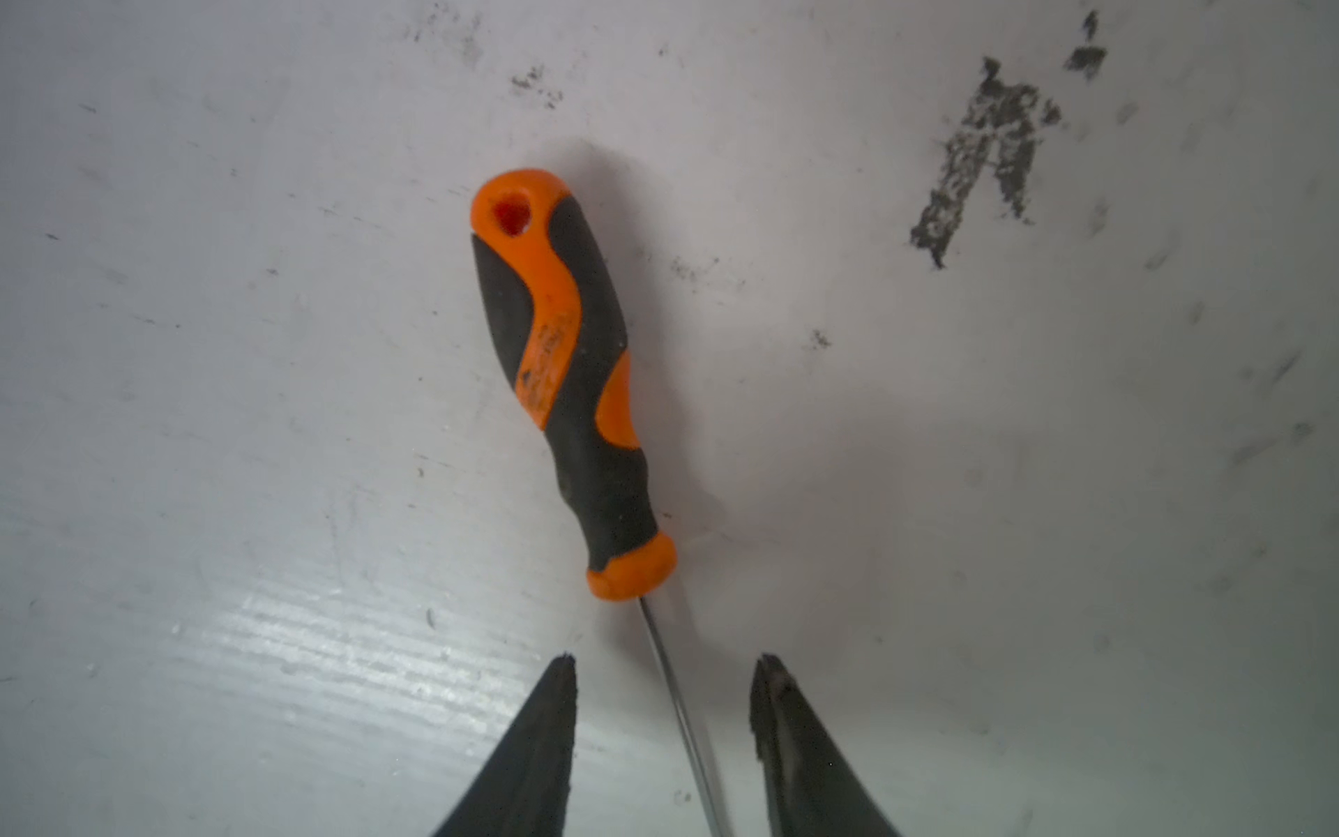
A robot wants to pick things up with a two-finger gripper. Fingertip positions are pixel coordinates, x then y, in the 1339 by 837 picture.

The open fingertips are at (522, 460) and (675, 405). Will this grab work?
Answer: Yes

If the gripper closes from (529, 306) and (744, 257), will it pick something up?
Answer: No

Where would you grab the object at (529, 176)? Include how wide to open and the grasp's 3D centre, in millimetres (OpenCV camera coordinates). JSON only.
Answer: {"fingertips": [[476, 424], [686, 368]], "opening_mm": 46, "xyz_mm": [-18, -3, 101]}

